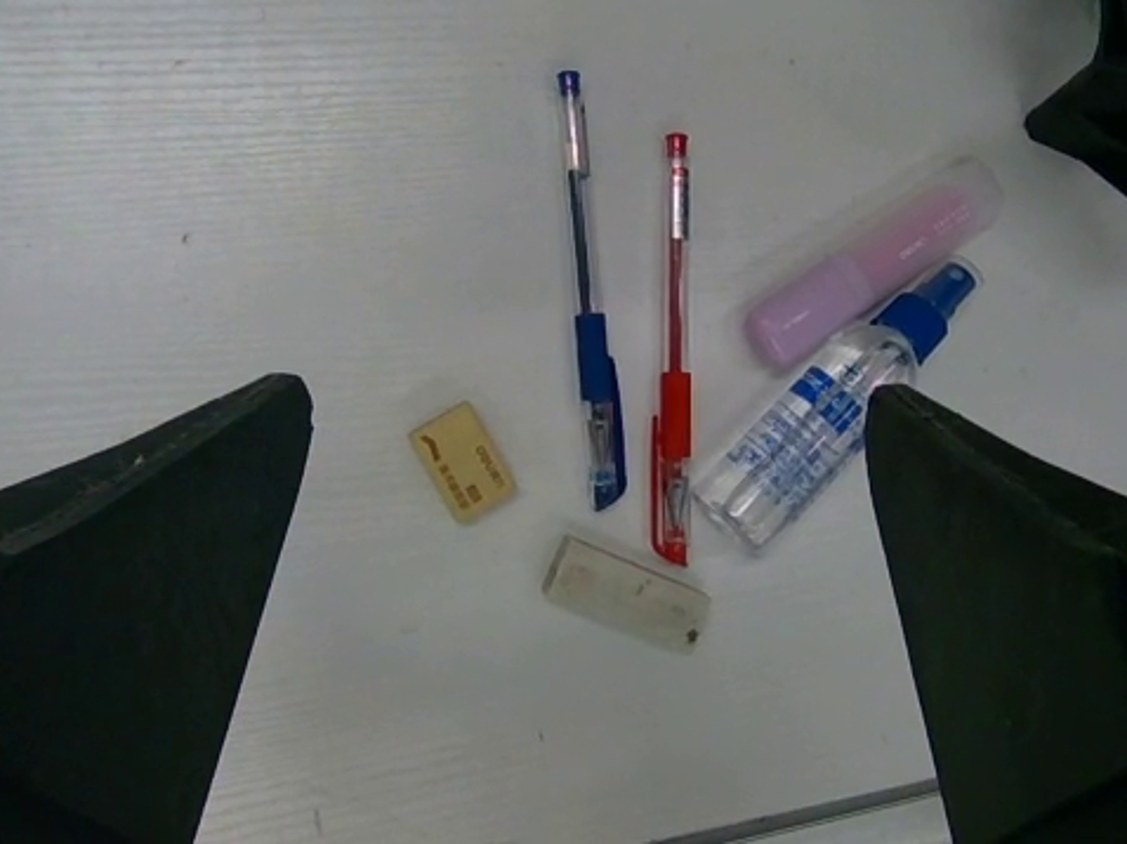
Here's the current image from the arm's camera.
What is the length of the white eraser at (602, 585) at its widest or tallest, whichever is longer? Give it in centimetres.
5.4 cm

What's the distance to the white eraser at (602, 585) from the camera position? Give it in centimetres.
29.6 cm

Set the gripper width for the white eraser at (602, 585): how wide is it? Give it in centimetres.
2.2 cm

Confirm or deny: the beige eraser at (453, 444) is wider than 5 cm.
no

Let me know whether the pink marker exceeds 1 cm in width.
yes

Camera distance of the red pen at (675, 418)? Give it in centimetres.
31.0 cm

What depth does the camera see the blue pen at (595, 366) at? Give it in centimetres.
30.4 cm

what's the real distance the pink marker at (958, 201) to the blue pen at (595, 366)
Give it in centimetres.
15.5 cm

